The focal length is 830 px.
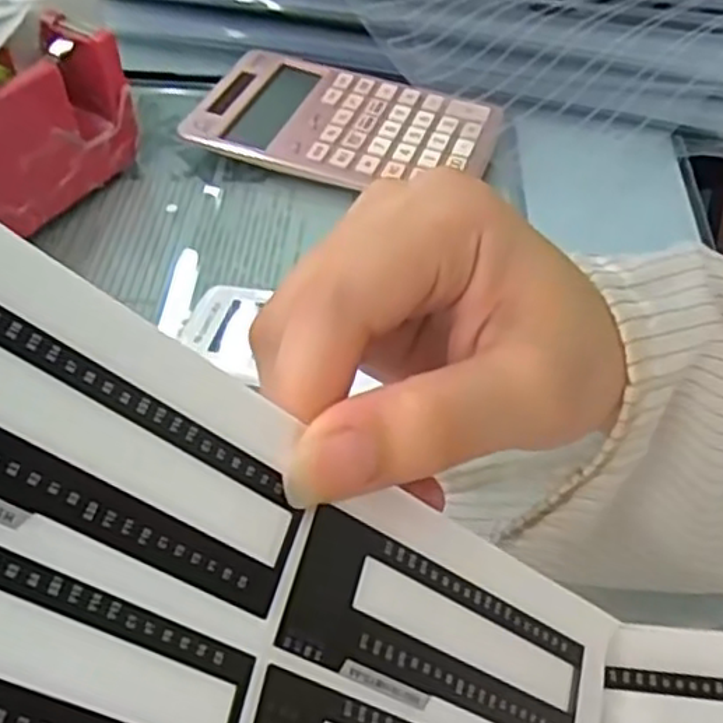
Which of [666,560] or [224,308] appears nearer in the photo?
[666,560]

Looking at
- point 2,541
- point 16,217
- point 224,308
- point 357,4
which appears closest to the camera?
point 2,541

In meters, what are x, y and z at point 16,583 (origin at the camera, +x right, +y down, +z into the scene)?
(-0.052, 0.034, 0.129)

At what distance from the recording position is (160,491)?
147 mm

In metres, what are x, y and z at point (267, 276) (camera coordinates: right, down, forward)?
(-0.049, -0.045, 0.436)

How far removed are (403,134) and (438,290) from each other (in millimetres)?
325

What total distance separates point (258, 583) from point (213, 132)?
14.95 inches

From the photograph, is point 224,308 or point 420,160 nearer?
point 224,308

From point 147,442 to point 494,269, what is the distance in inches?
3.41

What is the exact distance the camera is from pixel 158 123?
20.93 inches

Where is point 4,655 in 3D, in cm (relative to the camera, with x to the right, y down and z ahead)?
(-5.2, 4.3, 12.5)

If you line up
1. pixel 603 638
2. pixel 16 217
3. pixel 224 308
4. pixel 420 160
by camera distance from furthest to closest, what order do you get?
pixel 420 160 → pixel 16 217 → pixel 224 308 → pixel 603 638

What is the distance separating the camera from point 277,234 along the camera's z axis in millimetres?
458

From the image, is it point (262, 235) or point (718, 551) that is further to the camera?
point (262, 235)

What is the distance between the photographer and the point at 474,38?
52.7 cm

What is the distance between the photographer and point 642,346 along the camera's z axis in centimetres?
20.9

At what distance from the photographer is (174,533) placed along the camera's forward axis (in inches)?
5.82

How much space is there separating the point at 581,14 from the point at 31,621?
505mm

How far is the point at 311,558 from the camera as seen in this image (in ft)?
0.544

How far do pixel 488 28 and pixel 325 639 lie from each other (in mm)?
457

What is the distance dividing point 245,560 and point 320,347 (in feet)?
0.143

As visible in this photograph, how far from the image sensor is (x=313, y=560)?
0.166 meters

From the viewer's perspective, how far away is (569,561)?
0.298m
